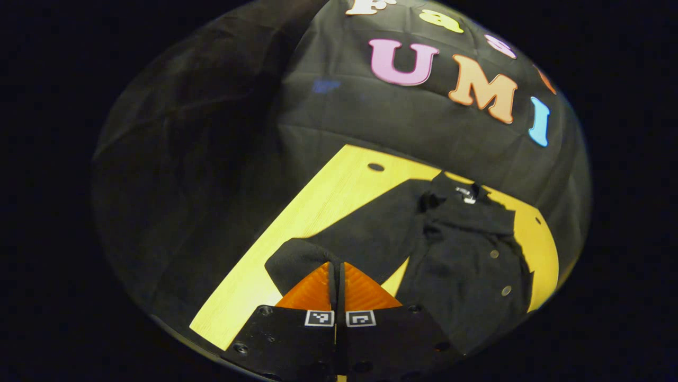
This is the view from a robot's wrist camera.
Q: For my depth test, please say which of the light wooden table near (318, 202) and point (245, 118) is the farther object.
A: point (245, 118)
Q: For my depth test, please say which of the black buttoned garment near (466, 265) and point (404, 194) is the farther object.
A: point (404, 194)
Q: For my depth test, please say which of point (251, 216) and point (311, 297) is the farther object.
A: point (251, 216)
